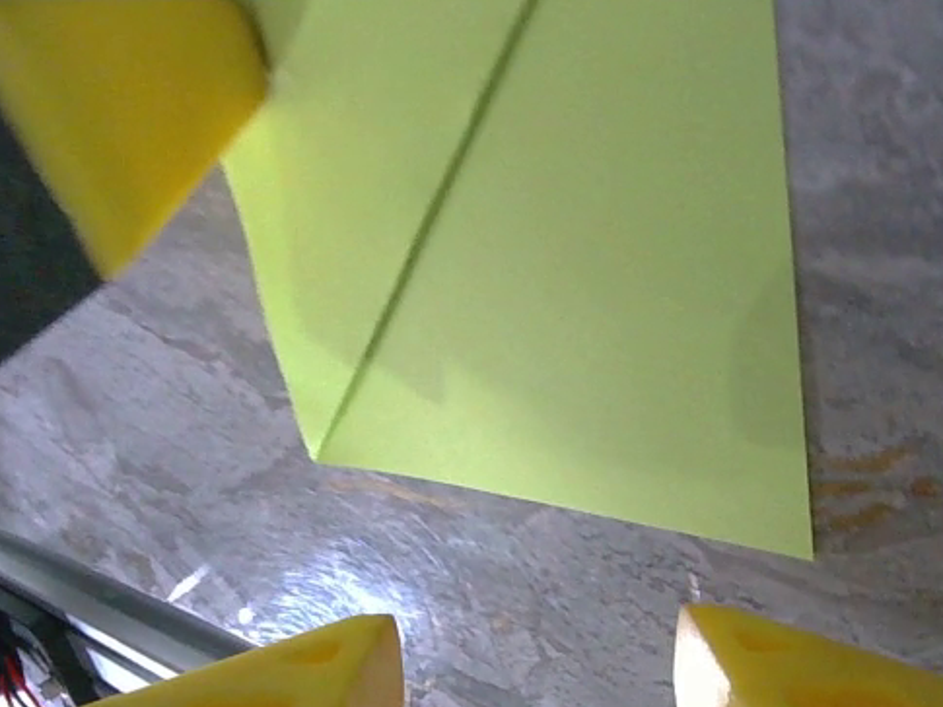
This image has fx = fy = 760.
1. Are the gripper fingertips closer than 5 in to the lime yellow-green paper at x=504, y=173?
yes
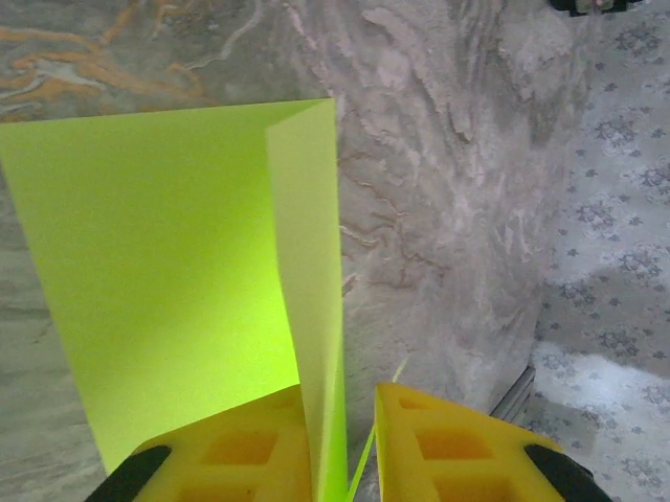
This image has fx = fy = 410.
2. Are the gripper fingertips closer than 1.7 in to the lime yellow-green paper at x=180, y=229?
no
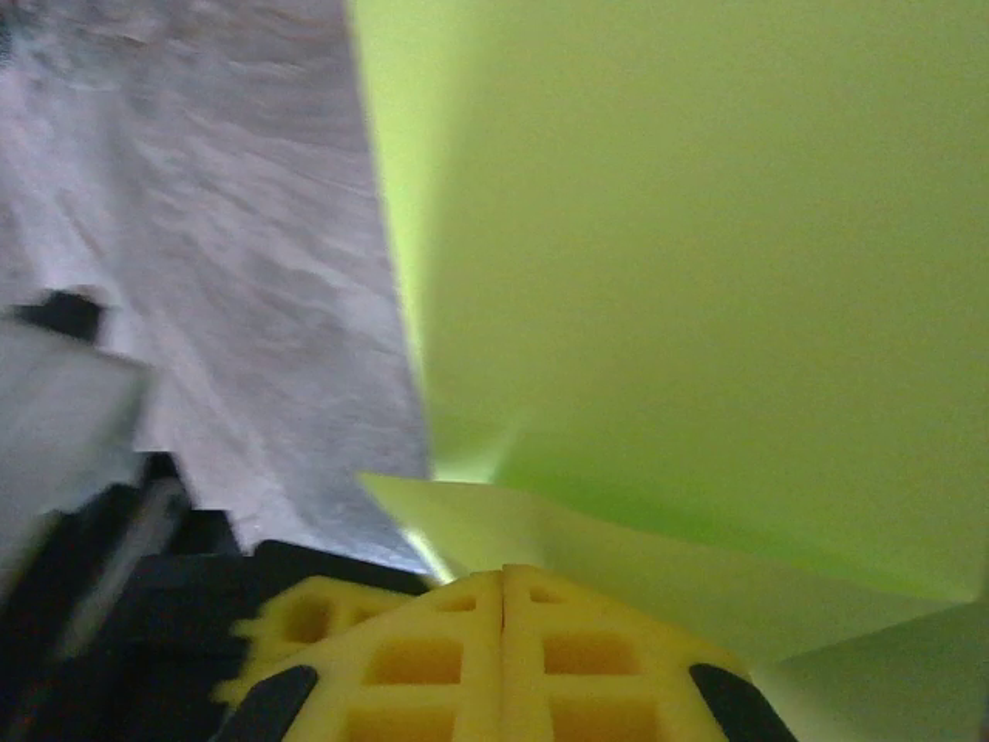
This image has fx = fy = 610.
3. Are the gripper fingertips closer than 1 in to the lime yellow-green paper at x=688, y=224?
no
